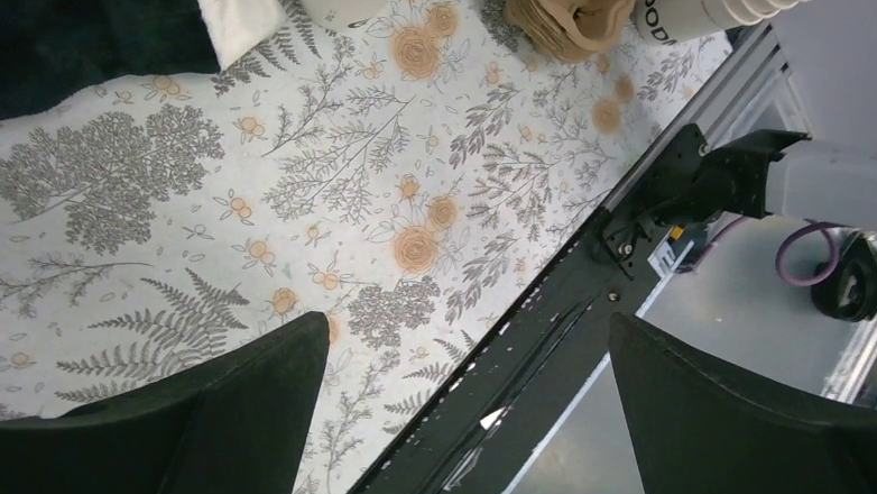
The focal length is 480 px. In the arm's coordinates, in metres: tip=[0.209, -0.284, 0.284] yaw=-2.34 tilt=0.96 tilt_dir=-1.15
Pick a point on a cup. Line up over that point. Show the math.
Cup: pixel (338, 15)
Spot straight below the gripper: (316, 275)
Offset right in the picture ≈ 0.009 m
Offset up in the picture ≈ 0.194 m
Picture right, in the arm's axes = (cos(yaw), sin(yaw)) = (cos(-2.34), sin(-2.34)) = (-0.696, -0.718)
Picture up, in the arm's axes = (-sin(yaw), cos(yaw)) = (0.718, -0.696)
Move = offset right * picture right + offset up * picture up = 0.009 * (-0.696, -0.718) + 0.194 * (0.718, -0.696) = (0.133, -0.141) m
New position = tip + move = (0.209, -0.284) + (0.133, -0.141) = (0.342, -0.425) m
Distance to move = sqrt(0.133^2 + (-0.141)^2) = 0.194 m
Already lined up (within 0.02 m)? 0.194 >= 0.02, so no
